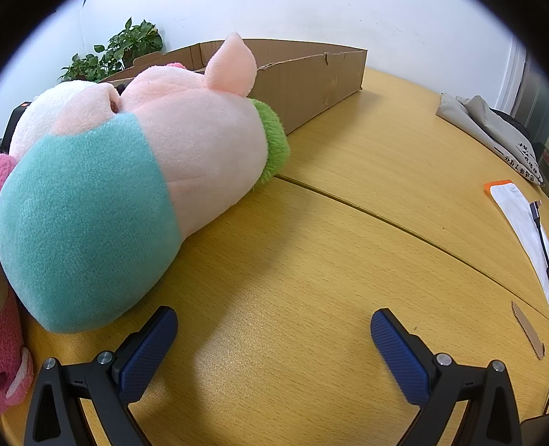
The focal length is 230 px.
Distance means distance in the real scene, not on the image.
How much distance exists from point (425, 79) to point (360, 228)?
0.821 m

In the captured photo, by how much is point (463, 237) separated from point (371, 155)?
0.393 ft

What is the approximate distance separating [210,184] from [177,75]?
6.1 centimetres

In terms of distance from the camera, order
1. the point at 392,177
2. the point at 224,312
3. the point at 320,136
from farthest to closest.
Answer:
the point at 320,136 → the point at 392,177 → the point at 224,312

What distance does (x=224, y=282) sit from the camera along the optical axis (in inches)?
4.89

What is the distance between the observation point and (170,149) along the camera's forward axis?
0.083 meters

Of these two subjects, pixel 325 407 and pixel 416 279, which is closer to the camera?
pixel 325 407

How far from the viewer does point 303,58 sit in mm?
174

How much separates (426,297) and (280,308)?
3.59 inches

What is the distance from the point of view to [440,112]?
0.346 m

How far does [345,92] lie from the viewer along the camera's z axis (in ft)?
1.046

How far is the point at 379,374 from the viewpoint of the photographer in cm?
8.9

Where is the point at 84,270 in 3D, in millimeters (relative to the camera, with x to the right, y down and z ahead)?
(-67, 15, 60)

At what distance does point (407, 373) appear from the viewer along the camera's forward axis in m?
0.062

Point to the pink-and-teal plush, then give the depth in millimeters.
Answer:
(129,192), 71 millimeters

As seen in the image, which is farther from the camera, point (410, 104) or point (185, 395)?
point (410, 104)

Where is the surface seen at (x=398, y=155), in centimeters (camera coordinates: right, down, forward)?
(13.5, -7.6, 21.7)

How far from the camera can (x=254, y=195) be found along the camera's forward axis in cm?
17.0
